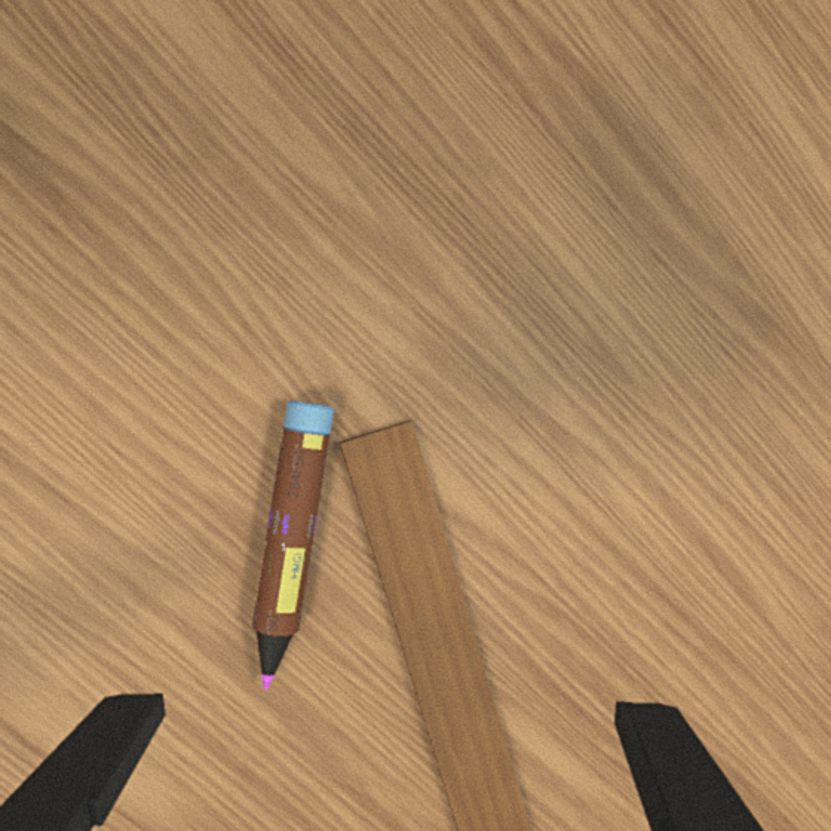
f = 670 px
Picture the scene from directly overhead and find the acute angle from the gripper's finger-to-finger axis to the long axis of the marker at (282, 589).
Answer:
80 degrees
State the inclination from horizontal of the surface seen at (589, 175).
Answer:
0 degrees
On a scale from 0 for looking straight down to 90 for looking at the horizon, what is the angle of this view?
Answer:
13 degrees
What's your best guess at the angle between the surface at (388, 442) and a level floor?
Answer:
0 degrees
